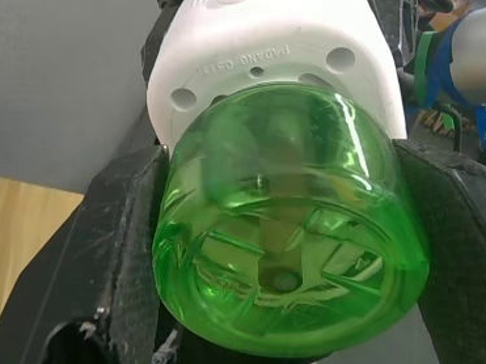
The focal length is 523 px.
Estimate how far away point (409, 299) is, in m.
0.08
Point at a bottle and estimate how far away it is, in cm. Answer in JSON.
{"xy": [283, 221], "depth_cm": 7.8}
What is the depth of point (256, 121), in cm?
9.0
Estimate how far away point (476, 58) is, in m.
0.32
